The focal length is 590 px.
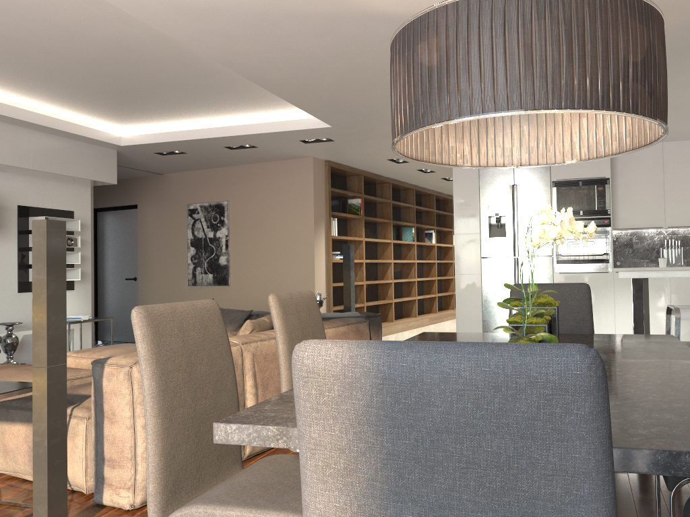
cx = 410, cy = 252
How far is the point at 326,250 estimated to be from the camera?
7.81m

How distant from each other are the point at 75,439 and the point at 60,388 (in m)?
0.55

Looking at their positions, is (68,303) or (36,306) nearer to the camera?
(36,306)

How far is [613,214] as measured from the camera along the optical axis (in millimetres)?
7236

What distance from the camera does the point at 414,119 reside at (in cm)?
157

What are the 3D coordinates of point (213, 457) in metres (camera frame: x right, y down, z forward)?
(-0.56, 0.59, 1.70)

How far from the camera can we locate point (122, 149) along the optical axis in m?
6.94

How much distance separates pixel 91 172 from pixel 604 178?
19.2ft

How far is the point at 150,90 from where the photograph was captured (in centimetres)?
532

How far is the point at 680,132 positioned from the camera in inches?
259

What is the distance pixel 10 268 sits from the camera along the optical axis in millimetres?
6019

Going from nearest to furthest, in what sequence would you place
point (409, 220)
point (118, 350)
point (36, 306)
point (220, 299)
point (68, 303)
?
point (36, 306) < point (118, 350) < point (68, 303) < point (220, 299) < point (409, 220)

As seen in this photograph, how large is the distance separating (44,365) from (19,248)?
462 cm

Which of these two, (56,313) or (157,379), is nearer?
(157,379)

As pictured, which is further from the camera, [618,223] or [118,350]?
[618,223]

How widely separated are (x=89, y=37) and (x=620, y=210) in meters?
5.79

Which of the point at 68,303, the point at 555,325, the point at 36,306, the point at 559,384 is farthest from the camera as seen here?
the point at 68,303

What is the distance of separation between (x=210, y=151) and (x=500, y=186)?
357 cm

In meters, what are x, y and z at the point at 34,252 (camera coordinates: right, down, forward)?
(-1.49, 0.00, 2.34)

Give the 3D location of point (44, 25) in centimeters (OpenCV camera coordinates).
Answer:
(-240, -149, 388)

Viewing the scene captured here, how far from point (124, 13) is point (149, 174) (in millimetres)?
5401

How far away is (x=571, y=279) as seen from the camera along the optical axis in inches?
280

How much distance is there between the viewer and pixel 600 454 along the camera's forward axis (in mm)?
646
